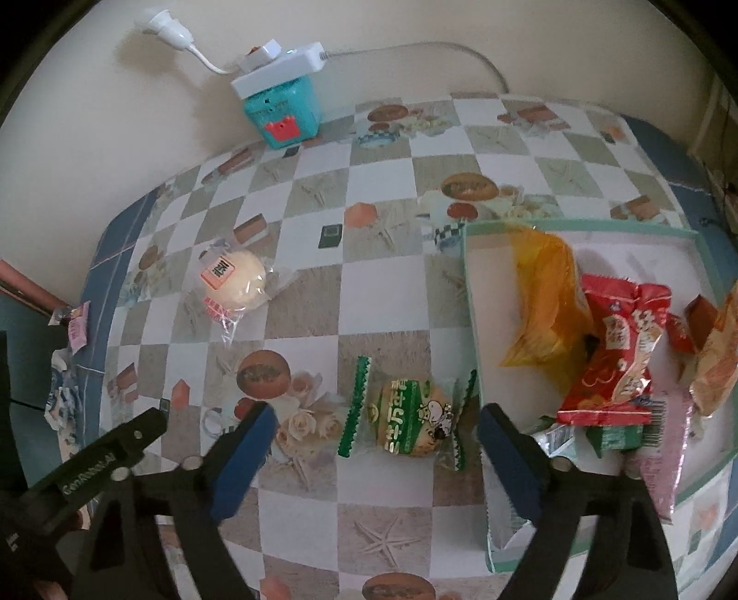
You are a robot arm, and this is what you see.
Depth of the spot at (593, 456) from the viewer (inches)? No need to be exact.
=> 5 inches
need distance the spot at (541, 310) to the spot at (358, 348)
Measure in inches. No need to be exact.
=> 5 inches
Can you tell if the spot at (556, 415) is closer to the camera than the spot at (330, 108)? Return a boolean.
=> True
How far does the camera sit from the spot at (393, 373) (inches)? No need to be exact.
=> 8 inches
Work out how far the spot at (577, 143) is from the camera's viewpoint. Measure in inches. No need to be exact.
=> 9 inches
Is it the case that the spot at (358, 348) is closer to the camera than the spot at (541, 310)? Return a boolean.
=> False
